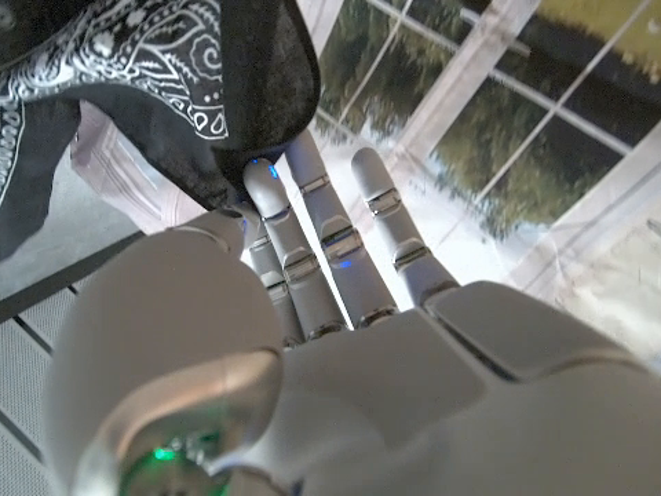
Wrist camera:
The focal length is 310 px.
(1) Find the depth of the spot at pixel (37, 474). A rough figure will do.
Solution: 76 centimetres.
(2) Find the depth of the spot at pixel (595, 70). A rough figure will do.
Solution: 34 centimetres.
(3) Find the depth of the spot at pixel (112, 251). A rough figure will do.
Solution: 132 centimetres.
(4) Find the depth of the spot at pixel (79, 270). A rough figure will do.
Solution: 118 centimetres.
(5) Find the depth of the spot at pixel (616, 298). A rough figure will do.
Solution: 38 centimetres.
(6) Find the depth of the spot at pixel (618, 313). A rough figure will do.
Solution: 38 centimetres.
